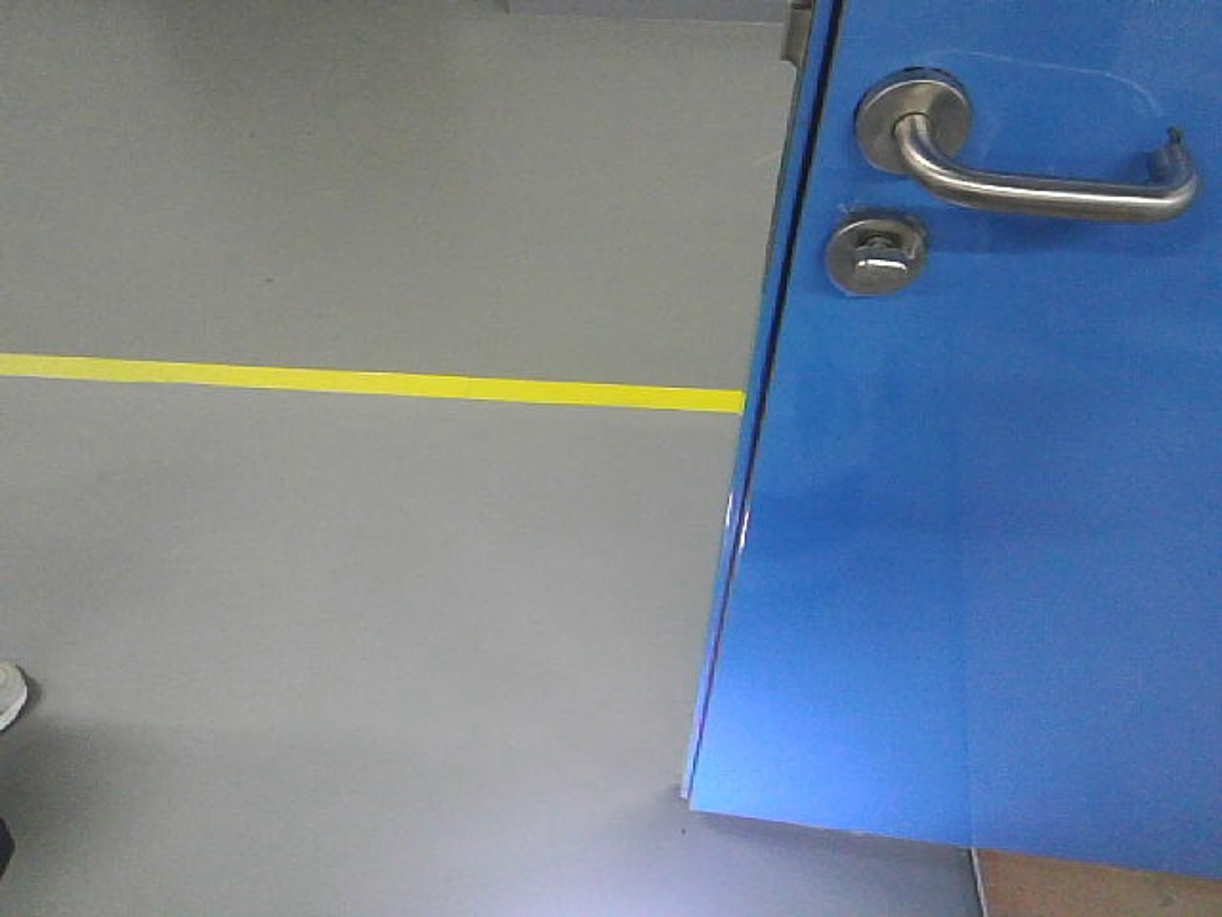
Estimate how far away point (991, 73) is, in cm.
44.5
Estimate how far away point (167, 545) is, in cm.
156.8
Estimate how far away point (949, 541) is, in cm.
72.2
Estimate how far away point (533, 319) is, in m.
1.854
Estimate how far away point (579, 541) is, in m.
1.547
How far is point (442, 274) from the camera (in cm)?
194.9
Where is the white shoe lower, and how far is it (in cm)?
(14, 688), 132.3 cm
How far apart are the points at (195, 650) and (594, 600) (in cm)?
61.4
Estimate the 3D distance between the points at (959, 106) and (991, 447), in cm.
26.5
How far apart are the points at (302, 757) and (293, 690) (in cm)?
10.0
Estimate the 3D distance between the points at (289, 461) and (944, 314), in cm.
134.8
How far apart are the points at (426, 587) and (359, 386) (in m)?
0.465
